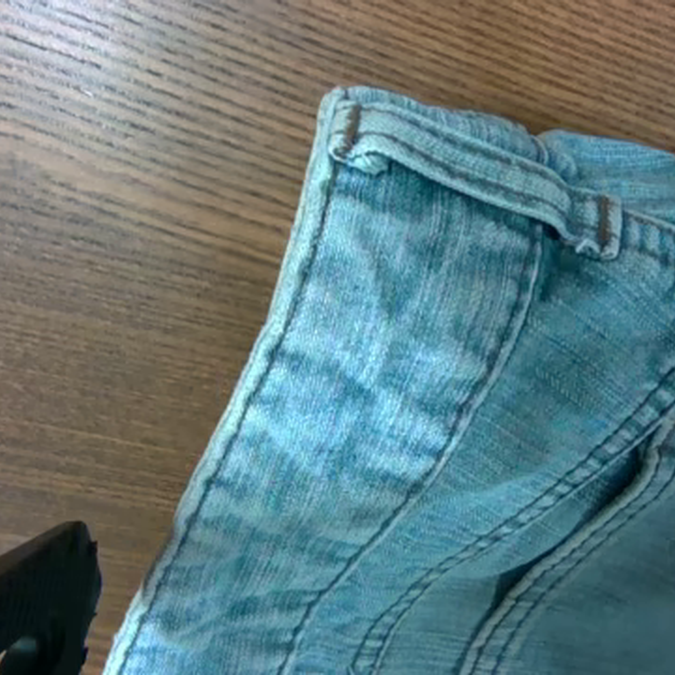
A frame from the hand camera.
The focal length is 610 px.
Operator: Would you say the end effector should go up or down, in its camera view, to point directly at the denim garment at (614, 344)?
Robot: Up.
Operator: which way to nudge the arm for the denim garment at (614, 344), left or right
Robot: Right.
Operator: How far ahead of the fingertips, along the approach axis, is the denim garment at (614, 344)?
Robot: 1.8 inches.
